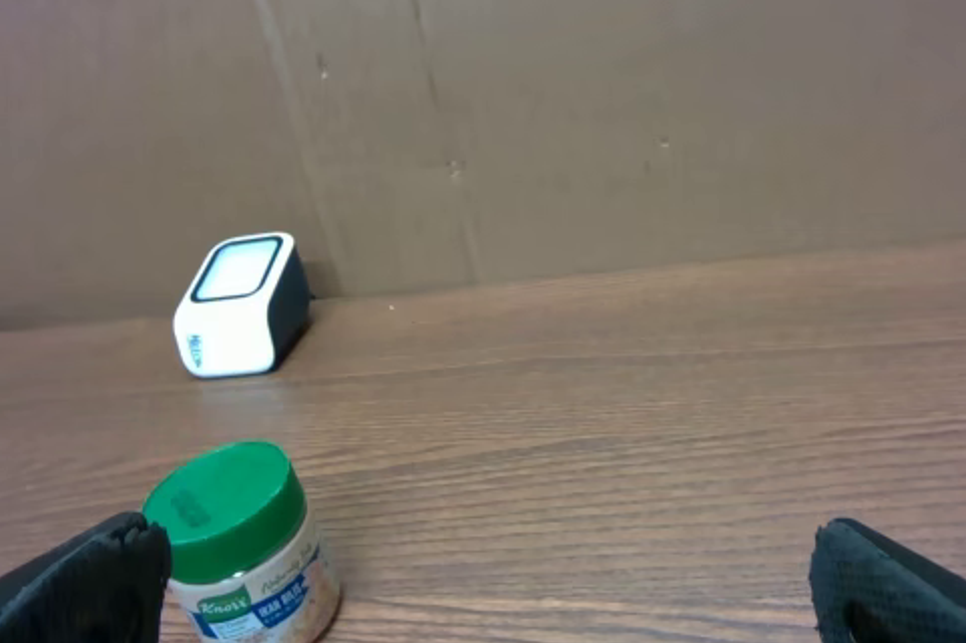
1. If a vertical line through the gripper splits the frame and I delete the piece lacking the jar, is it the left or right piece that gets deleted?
Right
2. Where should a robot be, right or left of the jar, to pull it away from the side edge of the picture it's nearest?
Right
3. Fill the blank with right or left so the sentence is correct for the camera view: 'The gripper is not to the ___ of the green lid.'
Left
